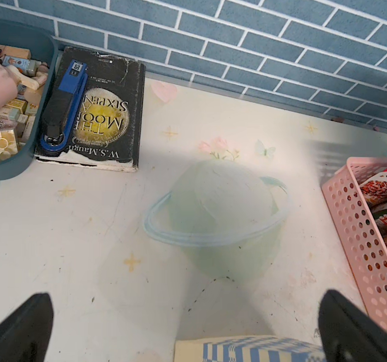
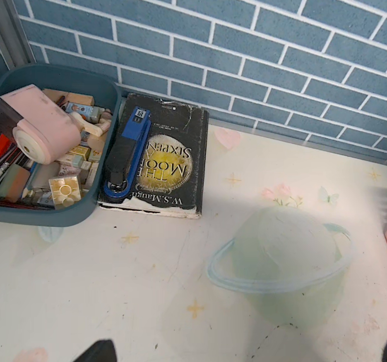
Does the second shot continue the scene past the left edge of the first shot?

Yes

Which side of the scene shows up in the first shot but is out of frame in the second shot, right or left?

Right

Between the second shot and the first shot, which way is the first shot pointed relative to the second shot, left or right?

Right

